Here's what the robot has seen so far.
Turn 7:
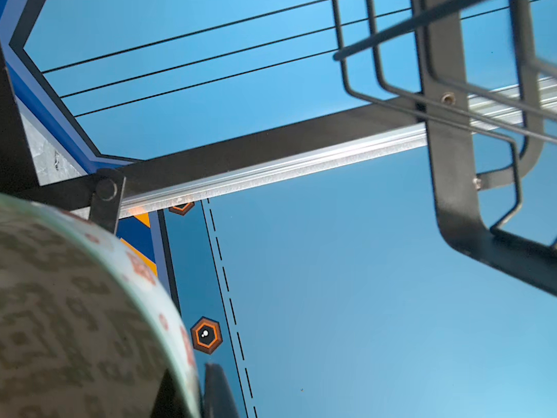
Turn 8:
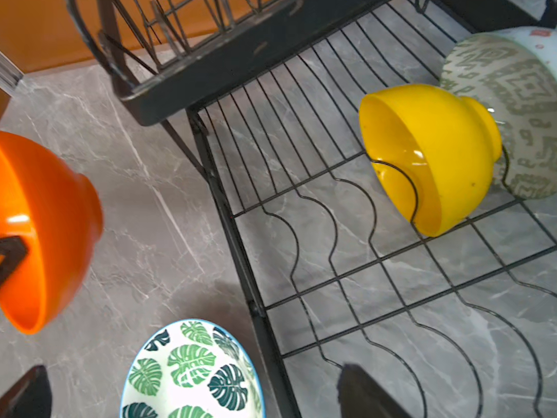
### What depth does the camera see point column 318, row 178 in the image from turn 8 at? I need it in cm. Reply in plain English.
Point column 318, row 178 in the image from turn 8 has a depth from the camera of 37.2 cm.

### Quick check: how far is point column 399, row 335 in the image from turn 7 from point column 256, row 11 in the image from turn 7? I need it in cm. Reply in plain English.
In the real scene, point column 399, row 335 in the image from turn 7 and point column 256, row 11 in the image from turn 7 are separated by 44.5 cm, point to point.

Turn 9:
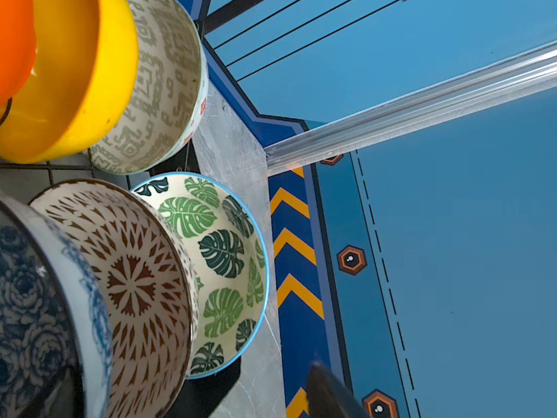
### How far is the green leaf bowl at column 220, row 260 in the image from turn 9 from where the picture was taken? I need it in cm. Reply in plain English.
The camera sees the green leaf bowl at column 220, row 260 in the image from turn 9 at a depth of 26.2 cm.

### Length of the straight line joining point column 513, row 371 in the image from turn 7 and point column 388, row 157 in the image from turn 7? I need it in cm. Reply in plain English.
In the real scene, point column 513, row 371 in the image from turn 7 and point column 388, row 157 in the image from turn 7 are separated by 31.2 cm, point to point.

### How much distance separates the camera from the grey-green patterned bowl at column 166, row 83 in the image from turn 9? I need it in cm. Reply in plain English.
The distance between the lens and the grey-green patterned bowl at column 166, row 83 in the image from turn 9 is 25.7 cm.

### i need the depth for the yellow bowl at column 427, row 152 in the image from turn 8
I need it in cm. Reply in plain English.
The yellow bowl at column 427, row 152 in the image from turn 8 lies at roughly 24.1 cm from the camera.

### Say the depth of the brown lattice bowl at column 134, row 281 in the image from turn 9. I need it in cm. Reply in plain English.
The brown lattice bowl at column 134, row 281 in the image from turn 9 has a depth from the camera of 19.0 cm.

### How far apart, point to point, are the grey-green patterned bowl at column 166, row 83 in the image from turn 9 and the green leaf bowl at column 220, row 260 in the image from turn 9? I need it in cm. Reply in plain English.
The vector from the grey-green patterned bowl at column 166, row 83 in the image from turn 9 to the green leaf bowl at column 220, row 260 in the image from turn 9 has a length of 13.7 cm.

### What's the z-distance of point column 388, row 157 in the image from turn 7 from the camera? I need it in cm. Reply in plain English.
The camera sees point column 388, row 157 in the image from turn 7 at a depth of 62.4 cm.

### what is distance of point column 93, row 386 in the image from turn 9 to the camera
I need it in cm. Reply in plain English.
The distance from the camera to point column 93, row 386 in the image from turn 9 is 8.4 cm.

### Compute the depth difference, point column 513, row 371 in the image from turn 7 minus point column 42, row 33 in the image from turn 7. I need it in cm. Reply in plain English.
Seen from the camera, point column 513, row 371 in the image from turn 7 lies further off than point column 42, row 33 in the image from turn 7 by about 32.1 cm.

